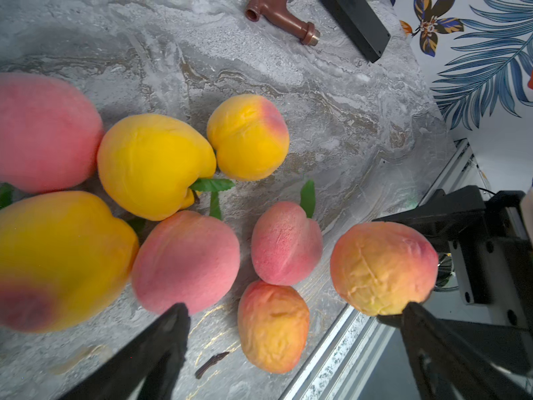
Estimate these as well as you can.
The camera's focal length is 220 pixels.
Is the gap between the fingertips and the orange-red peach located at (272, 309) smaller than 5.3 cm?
No.
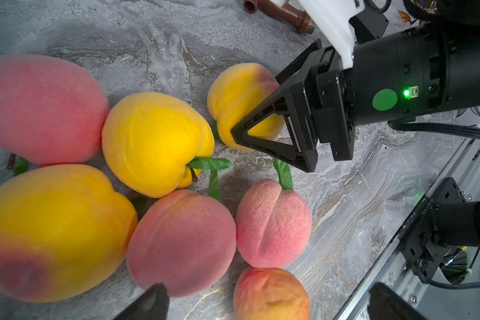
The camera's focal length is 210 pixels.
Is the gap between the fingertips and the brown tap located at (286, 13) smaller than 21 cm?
No.
